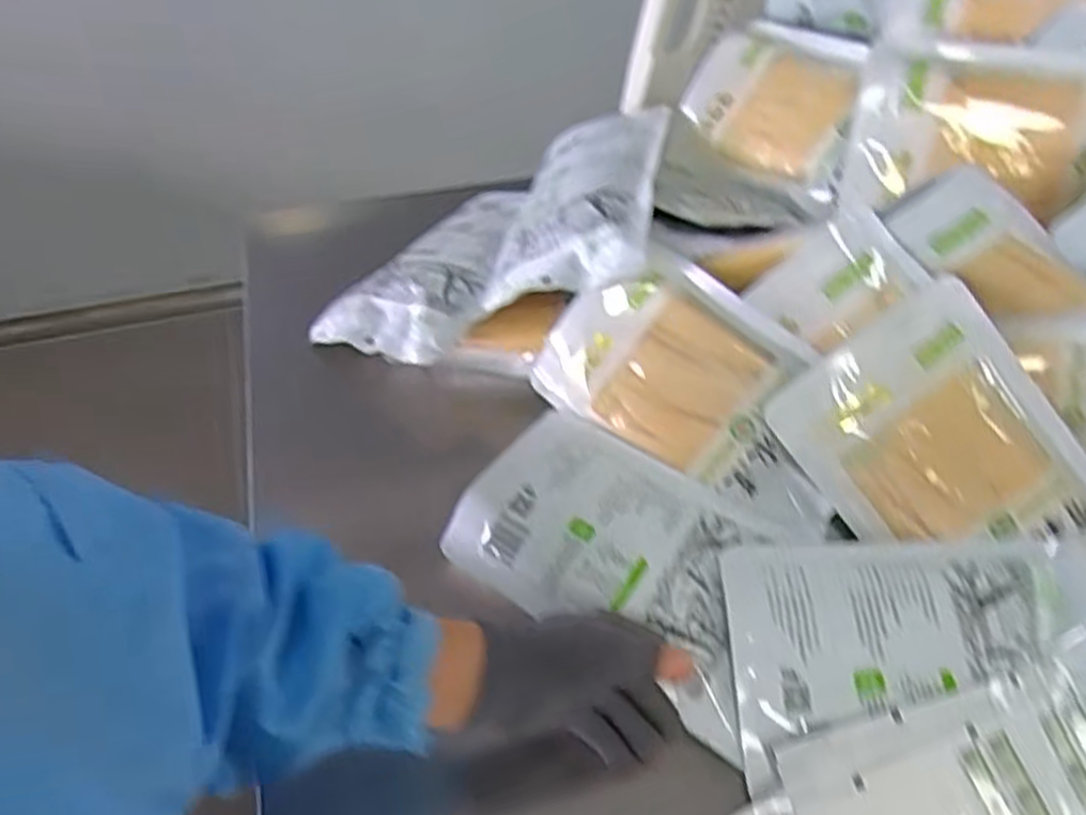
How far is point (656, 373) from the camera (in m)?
0.59
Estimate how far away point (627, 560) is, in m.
0.55
